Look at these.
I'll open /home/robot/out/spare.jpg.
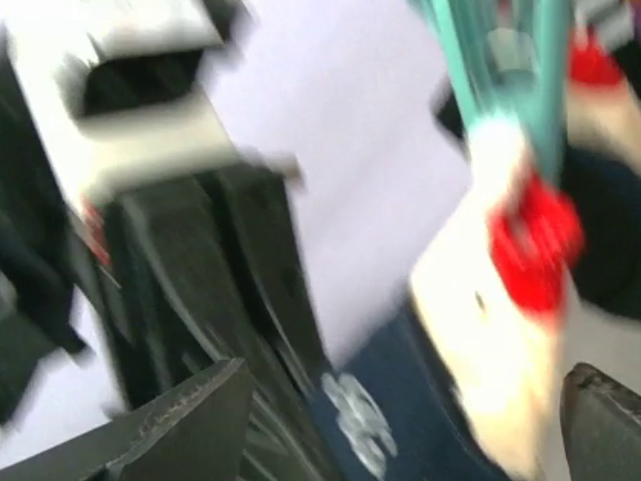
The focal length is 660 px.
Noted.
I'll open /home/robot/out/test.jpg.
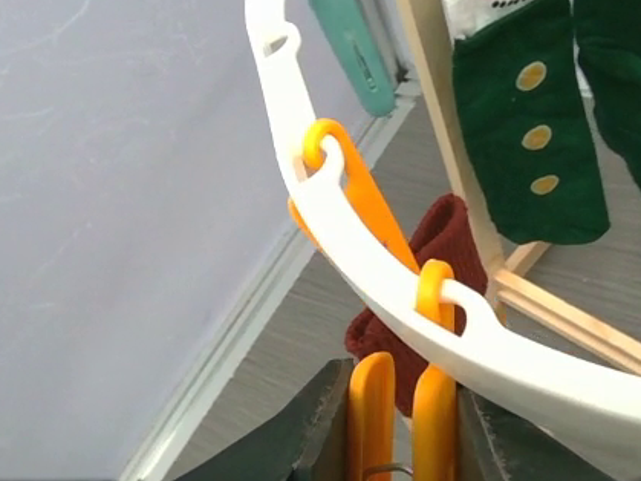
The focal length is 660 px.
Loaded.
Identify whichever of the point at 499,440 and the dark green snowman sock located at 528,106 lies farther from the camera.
the dark green snowman sock located at 528,106
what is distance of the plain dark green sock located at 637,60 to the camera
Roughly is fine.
15 in
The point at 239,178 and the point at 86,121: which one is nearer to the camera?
the point at 86,121
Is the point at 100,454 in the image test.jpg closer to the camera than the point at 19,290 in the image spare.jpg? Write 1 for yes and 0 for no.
0
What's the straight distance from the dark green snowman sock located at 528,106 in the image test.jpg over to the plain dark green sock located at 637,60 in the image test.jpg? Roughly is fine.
3 in
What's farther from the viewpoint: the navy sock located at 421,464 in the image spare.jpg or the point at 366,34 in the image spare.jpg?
the point at 366,34 in the image spare.jpg
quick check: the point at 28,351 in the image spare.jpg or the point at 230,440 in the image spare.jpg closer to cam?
the point at 230,440 in the image spare.jpg
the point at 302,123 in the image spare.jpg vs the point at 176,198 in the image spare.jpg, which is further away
the point at 302,123 in the image spare.jpg
